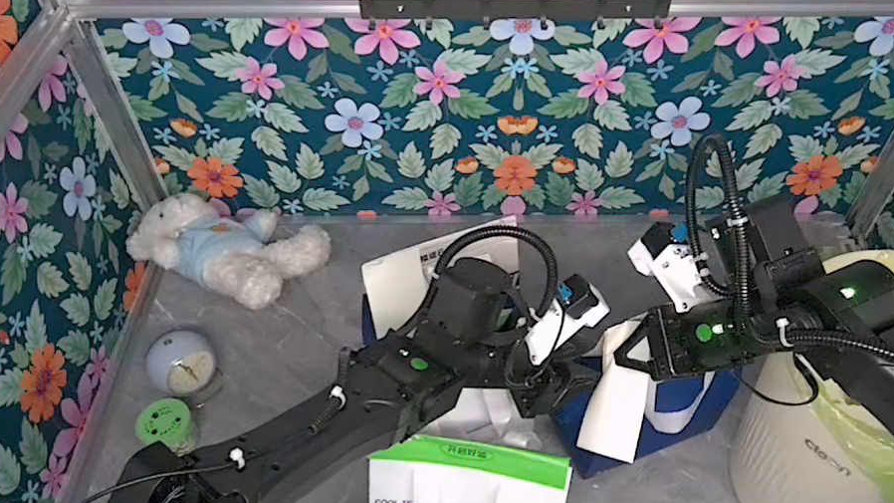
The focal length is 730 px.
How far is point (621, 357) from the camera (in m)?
0.732
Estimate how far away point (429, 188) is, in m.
1.220
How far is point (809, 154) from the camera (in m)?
1.166
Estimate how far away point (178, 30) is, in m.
0.992
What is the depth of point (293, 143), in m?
1.154
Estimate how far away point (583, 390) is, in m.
0.765
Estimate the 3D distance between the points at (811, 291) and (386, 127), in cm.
75.7
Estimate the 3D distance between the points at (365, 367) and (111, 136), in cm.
72.4
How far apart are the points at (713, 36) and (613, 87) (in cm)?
15.1
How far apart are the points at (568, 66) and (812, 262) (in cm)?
56.9
